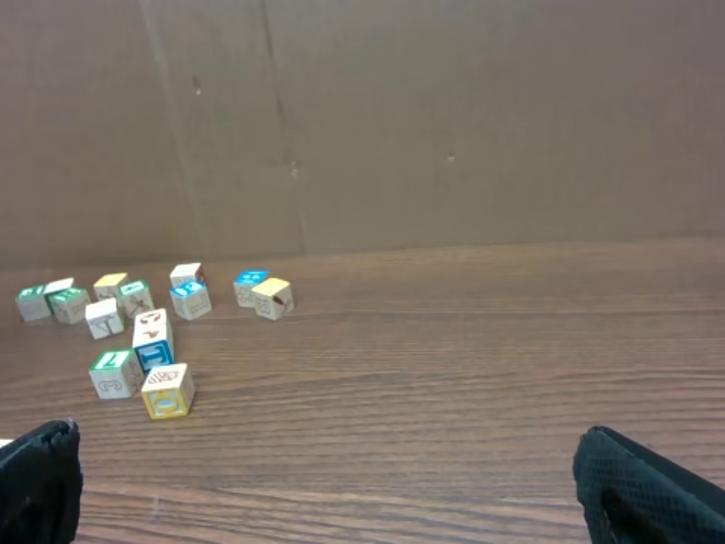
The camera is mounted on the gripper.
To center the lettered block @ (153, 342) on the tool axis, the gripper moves 17.2 cm to the left and 17.2 cm down.
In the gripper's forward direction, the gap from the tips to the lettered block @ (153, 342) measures 30.2 cm.
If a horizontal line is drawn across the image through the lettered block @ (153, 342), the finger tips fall below it.
